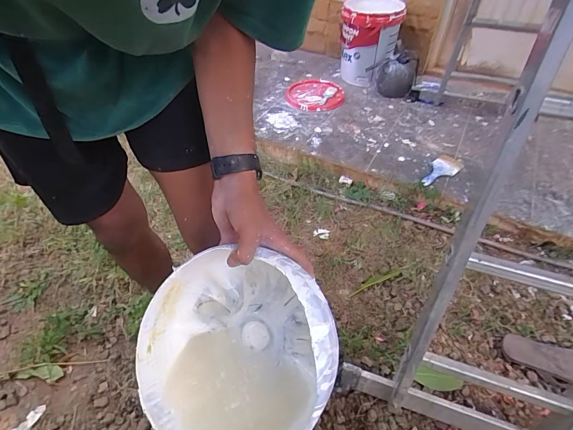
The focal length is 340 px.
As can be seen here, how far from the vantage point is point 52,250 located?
1.172 metres

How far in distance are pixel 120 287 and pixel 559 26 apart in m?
1.155

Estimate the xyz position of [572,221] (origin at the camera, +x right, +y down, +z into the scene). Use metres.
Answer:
(0.932, 0.020, 1.111)

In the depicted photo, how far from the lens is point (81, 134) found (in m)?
0.449

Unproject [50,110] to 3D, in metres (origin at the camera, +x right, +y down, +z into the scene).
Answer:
(-0.290, -0.128, 0.420)

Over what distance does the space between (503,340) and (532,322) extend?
0.124m

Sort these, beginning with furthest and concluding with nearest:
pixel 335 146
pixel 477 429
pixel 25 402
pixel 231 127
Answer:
pixel 335 146
pixel 25 402
pixel 477 429
pixel 231 127

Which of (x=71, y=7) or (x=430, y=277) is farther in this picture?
(x=430, y=277)

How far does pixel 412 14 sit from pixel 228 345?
5.855 feet

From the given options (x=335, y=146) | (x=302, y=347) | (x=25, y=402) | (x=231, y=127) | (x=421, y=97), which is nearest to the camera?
(x=231, y=127)

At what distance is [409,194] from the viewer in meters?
1.274

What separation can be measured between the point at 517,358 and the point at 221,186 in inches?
36.25

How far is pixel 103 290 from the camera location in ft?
3.501

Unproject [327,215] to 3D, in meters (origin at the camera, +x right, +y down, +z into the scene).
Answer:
(0.155, 0.001, 1.292)

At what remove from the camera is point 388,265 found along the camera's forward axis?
1.136 m

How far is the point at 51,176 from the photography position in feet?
1.634

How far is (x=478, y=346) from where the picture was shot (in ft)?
3.053

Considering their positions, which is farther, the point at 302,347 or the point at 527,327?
the point at 527,327

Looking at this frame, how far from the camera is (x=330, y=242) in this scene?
121.2 cm

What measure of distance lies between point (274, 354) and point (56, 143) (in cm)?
41.0

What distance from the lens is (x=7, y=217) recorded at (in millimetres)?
1262

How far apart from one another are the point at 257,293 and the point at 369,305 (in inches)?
24.47
